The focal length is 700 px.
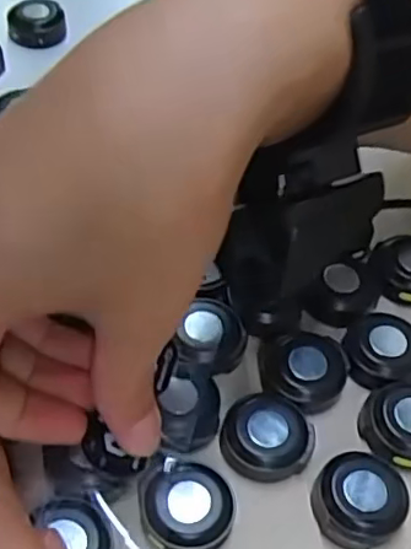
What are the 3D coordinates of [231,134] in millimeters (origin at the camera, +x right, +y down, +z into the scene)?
(5, -30, 157)

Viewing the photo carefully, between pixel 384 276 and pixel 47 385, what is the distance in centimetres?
14.2

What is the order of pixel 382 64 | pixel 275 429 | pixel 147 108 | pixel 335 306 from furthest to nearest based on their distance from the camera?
pixel 335 306 > pixel 275 429 > pixel 382 64 > pixel 147 108

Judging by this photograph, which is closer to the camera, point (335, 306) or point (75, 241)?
point (75, 241)

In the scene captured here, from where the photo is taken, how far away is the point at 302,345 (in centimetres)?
25.2

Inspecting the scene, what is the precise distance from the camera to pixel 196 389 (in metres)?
0.235

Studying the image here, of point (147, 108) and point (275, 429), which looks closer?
point (147, 108)

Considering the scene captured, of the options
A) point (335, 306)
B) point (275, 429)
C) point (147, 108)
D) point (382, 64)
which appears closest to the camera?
point (147, 108)

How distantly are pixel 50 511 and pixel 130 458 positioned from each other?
0.096ft

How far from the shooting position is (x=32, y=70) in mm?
357

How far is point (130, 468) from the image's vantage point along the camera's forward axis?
215 mm

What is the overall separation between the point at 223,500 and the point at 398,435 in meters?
0.066

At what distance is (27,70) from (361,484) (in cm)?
25.8

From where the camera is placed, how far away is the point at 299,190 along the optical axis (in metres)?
0.208

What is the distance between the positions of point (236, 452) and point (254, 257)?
70 mm

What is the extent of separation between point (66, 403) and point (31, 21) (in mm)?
230

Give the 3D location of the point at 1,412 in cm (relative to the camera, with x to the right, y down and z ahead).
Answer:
(-5.9, 4.0, 19.6)

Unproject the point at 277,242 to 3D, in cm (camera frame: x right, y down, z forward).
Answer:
(2.0, -0.9, 20.0)

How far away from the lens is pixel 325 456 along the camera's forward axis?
0.780 feet

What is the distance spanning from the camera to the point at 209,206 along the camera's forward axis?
0.163 meters

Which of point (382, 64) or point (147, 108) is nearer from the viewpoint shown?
point (147, 108)

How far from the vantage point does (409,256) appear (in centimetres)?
28.6

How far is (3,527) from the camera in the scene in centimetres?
17.5
